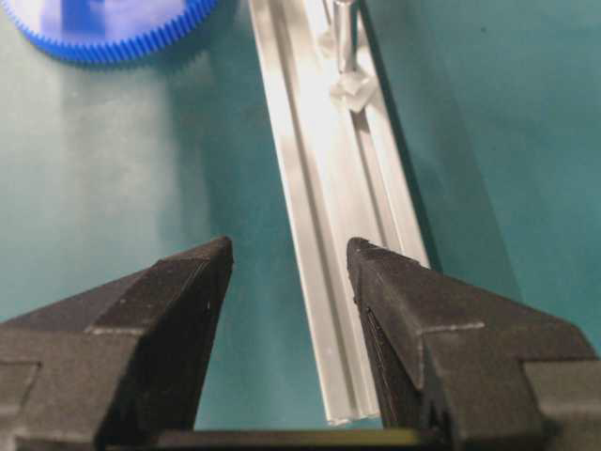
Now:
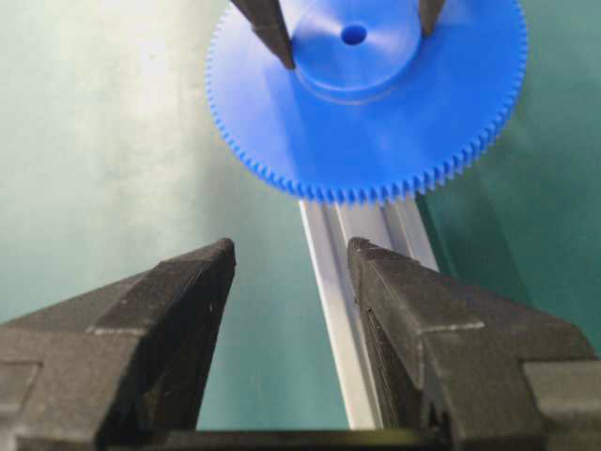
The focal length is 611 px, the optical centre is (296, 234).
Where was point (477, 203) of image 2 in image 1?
[459, 151]
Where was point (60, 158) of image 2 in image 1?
[19, 80]
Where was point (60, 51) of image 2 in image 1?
out of view
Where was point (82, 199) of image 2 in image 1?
[43, 127]
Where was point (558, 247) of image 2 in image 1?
[537, 201]
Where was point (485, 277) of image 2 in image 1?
[463, 229]
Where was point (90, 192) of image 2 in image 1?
[52, 119]
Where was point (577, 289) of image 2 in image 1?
[553, 245]
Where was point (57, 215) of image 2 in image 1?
[17, 143]
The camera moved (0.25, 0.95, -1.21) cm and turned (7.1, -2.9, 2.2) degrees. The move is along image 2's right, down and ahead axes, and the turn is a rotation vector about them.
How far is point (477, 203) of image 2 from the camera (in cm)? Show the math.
Same point in image 1: (459, 151)
Lens distortion: small
Corrected for the turn = (459, 151) rotated by (-7.1, 2.9, -2.2) degrees = (489, 220)
Parallax in y = 220 − 203 = 17 px
Pixels from centre = 220 − 234 = -14 px
Depth = (focal length × move down − pixels from centre × move ahead) ÷ parallax = (611 × 0.95 − (-14) × (-1.21)) ÷ 17 = (580.45 − 16.94) ÷ 17 = 563.51 ÷ 17 = 33.1 cm
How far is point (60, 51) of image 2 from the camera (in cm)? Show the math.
Same point in image 1: out of view, so can't triangulate
Depth ≈ 46.1 cm
